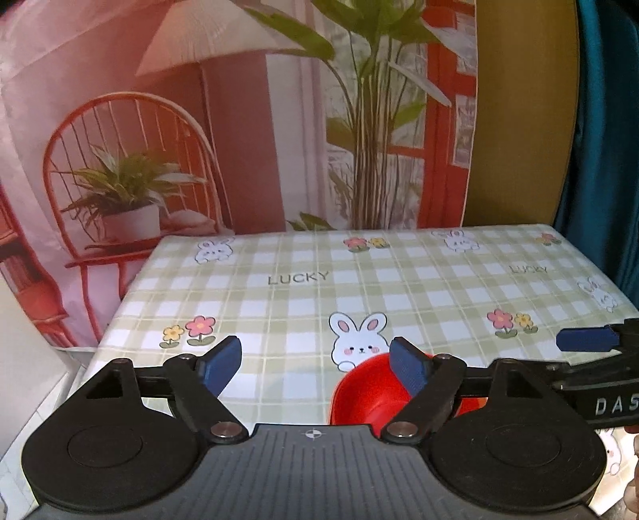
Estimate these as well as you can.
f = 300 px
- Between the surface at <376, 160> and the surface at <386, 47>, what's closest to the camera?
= surface at <386, 47>
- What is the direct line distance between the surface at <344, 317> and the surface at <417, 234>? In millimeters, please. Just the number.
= 257
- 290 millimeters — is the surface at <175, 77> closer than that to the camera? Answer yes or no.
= no
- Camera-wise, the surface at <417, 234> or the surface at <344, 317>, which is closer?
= surface at <344, 317>
